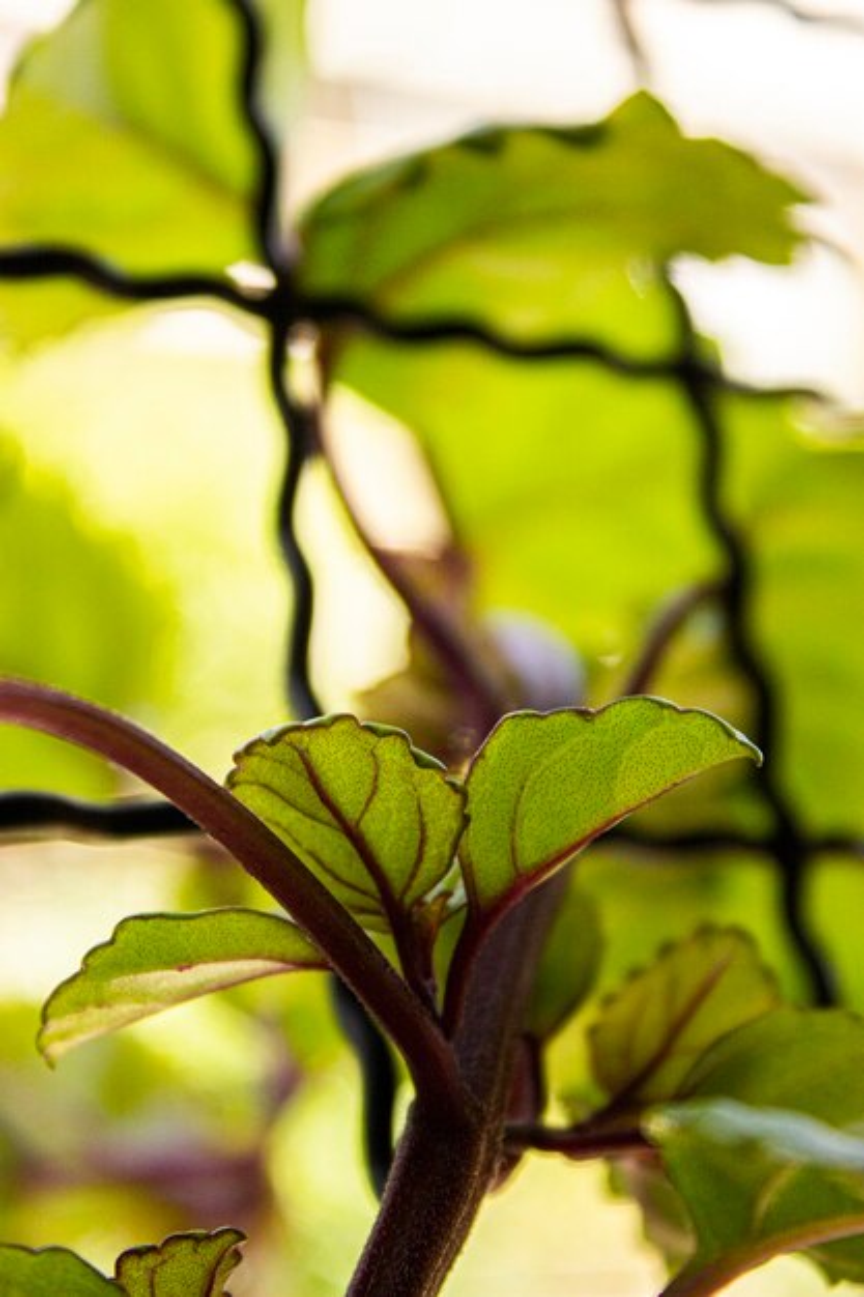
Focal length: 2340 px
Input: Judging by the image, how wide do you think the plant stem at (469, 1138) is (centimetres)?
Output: ~0.7 cm
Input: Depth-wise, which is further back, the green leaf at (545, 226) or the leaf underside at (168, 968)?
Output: the green leaf
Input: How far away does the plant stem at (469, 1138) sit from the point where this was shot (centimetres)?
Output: ~17.6 cm
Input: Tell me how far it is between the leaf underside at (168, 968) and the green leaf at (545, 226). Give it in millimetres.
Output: ~118 mm
